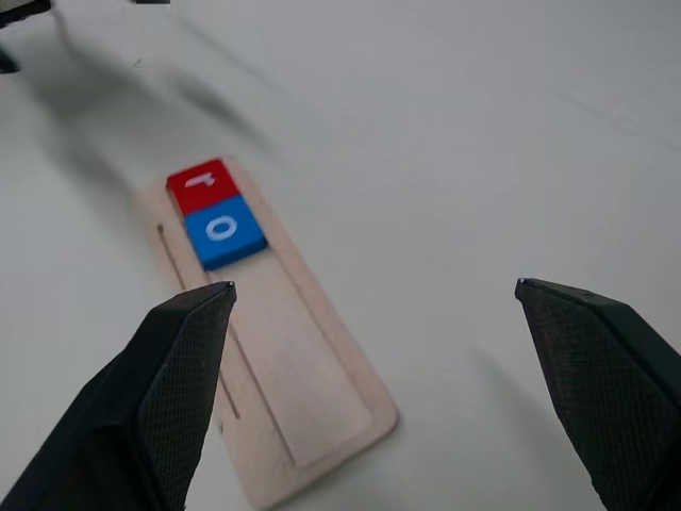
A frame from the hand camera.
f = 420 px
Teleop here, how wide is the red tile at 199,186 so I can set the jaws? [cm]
Roughly 3.0 cm.
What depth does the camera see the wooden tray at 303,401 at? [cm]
Roughly 15.8 cm.
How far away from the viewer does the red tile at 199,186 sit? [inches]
Roughly 8.5 in.
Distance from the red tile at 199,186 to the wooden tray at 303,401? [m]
Roughly 0.123 m.
